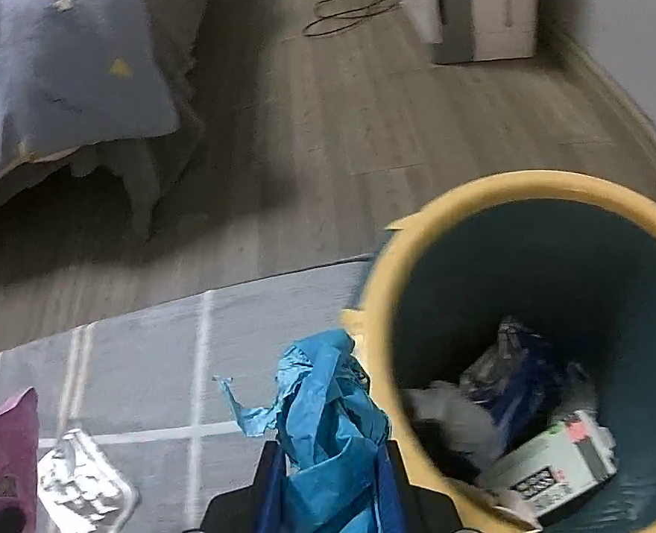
Is the camera more than 81 cm away from the white box at column 554, row 464? (Y/N) -> N
Is the camera more than 18 cm away from the crumpled blue glove at column 330, row 449? (Y/N) -> N
Is the camera more than 100 cm away from the spot at column 84, row 20? (Y/N) -> N
Is the camera more than 160 cm away from the spot at column 210, row 276? (Y/N) -> N
Is the camera more than 19 cm away from the spot at column 509, row 379? (Y/N) -> Y
